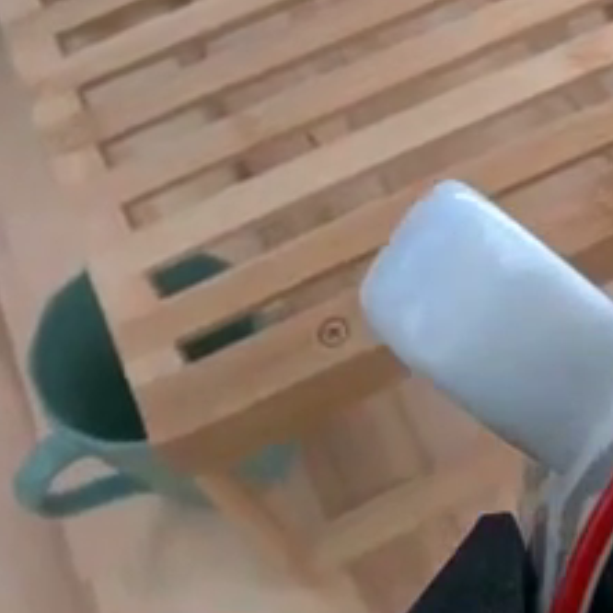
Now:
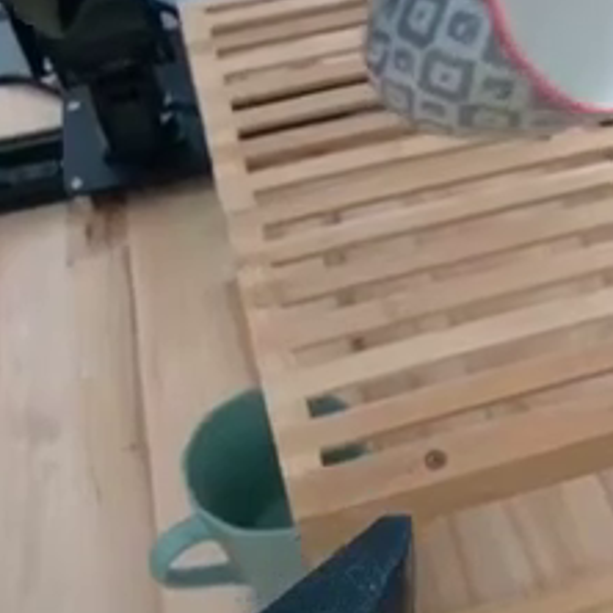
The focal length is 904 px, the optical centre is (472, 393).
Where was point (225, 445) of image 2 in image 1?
[83, 335]
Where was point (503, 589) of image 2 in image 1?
[456, 447]
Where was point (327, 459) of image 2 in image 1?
[193, 352]
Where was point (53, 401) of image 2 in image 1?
out of view
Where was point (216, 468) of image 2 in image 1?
[78, 364]
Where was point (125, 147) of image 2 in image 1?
out of view
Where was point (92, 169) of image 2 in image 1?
out of view
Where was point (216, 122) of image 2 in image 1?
out of view
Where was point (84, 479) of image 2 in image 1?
out of view
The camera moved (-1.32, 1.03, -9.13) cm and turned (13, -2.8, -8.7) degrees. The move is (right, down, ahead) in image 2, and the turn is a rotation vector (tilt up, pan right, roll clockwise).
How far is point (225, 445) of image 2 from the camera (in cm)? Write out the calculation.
Match in image 1: (83, 335)
Lens distortion: small
With the camera's turn undone = (83, 335) rotated by (-13, 2.8, 8.7) degrees = (130, 485)
Disparity in x = 130 - 225 = -95 px
Pixels from centre = 130 - 472 = -342 px
Depth = (focal length * move right - pixels from centre * move ahead) / disparity = (904 * (-1.32) - (-342) * (-9.13)) / (-95) = (-1193.28 - 3122.46) / (-95) = -4315.74 / (-95) = 45.4 cm
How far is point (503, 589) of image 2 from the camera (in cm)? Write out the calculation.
Match in image 1: (456, 447)
Lens distortion: small
With the camera's turn undone = (456, 447) rotated by (-13, 2.8, 8.7) degrees = (476, 659)
Disparity in y = 659 - 589 = 70 px
Pixels from centre = 659 - 393 = 266 px
Depth = (focal length * move down - pixels from centre * move ahead) / disparity = (904 * 1.03 - 266 * (-9.13)) / 70 = (931.12 - (-2428.58)) / 70 = 3359.7 / 70 = 48.0 cm
